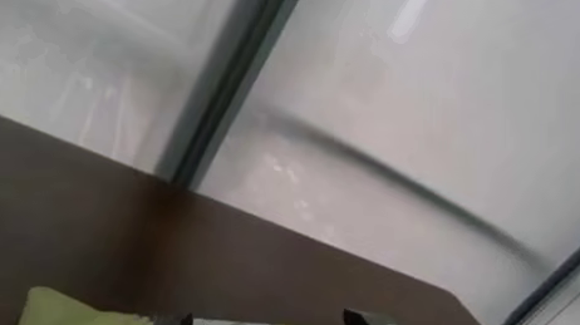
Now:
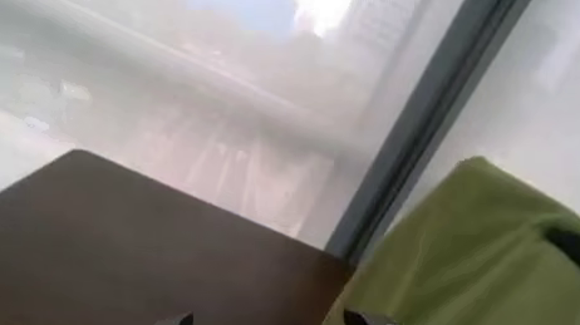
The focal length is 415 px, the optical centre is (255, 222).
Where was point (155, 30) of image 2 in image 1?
out of view
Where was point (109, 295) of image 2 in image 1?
out of view
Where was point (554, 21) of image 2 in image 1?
out of view
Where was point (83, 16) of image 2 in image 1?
out of view
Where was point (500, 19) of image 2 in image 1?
out of view
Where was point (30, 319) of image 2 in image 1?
out of view
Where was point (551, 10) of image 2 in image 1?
out of view
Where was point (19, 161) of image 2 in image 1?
out of view
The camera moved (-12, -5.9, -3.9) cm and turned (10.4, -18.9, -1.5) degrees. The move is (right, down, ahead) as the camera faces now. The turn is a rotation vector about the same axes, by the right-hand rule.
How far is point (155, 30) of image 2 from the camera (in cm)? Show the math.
Match in image 1: out of view, so can't triangulate
Depth by eye ≈ 72.9 cm
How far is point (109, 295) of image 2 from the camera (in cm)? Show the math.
Match in image 1: out of view, so can't triangulate
Depth by eye ≈ 44.9 cm
